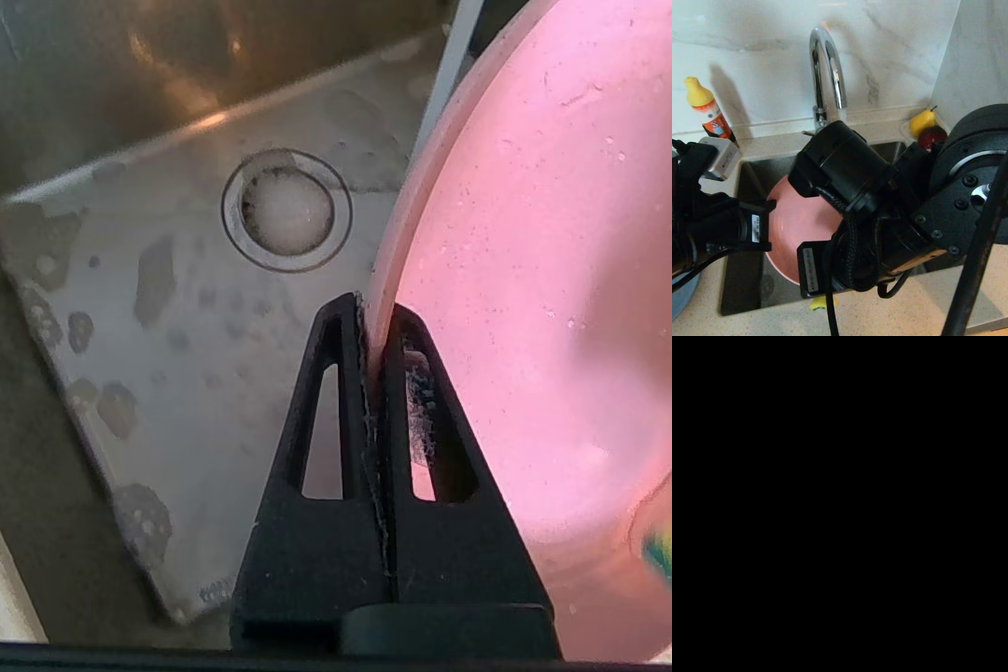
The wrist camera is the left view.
the round drain seen at x=288, y=211 aperture needed ... 11.5 centimetres.
